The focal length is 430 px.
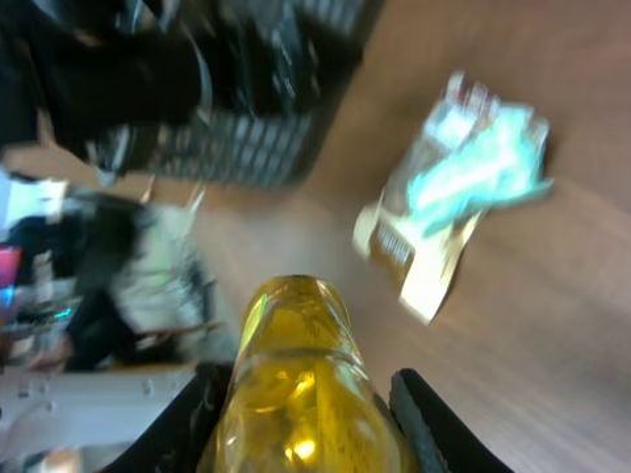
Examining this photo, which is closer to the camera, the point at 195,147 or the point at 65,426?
the point at 65,426

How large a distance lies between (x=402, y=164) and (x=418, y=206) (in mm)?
68

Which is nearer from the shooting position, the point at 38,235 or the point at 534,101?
the point at 534,101

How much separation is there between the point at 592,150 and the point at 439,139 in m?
0.14

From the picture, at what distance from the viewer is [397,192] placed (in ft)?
1.49

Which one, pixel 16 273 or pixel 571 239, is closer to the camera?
pixel 571 239

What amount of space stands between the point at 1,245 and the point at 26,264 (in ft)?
0.66

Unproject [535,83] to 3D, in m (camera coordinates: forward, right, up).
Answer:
(0.399, 0.210, 0.146)

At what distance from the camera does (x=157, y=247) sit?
11.509 ft

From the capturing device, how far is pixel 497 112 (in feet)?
1.31

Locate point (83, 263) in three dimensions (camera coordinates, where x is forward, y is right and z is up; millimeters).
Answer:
(3374, -1833, -213)

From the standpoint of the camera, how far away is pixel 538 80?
0.40 m

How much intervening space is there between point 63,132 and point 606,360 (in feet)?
1.34

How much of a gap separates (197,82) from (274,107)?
5.2 centimetres

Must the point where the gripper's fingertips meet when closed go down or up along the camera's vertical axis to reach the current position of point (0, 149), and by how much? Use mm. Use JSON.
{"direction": "up", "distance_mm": 82}

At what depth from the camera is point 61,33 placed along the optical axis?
0.759 ft

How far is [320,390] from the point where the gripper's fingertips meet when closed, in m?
0.02

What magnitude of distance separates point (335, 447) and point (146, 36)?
0.27 meters

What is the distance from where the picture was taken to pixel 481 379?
39.5cm

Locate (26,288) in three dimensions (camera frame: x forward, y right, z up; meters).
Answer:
(2.766, -1.872, -0.337)

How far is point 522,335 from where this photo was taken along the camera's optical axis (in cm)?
37.3

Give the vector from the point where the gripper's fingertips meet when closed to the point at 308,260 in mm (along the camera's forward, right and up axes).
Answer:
(534, -11, -1)

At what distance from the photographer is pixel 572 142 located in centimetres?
36.5

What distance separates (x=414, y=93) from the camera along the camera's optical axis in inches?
20.36

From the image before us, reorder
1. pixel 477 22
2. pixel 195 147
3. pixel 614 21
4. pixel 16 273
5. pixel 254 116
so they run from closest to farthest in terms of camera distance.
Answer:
pixel 254 116, pixel 614 21, pixel 477 22, pixel 195 147, pixel 16 273

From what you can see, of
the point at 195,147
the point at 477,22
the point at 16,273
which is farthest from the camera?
the point at 16,273

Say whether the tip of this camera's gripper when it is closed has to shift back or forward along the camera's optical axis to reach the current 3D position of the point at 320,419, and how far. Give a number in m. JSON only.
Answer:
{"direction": "back", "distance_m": 0.025}
